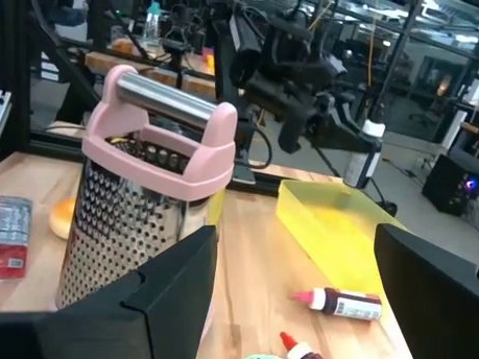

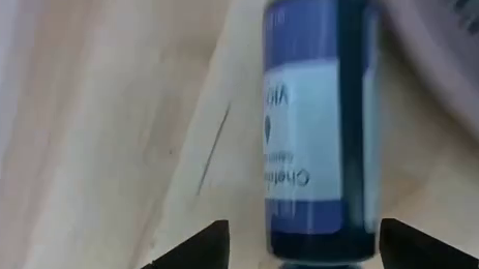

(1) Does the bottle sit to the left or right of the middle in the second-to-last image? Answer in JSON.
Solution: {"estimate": "right"}
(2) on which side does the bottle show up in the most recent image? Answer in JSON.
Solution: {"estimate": "right"}
